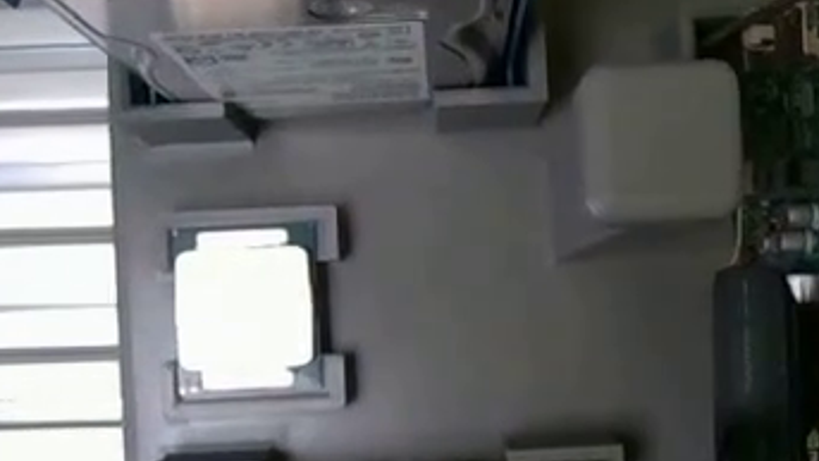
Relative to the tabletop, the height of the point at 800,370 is eight centimetres.
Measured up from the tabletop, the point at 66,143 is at zero centimetres.
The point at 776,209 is six centimetres above the tabletop.
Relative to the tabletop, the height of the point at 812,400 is eight centimetres.
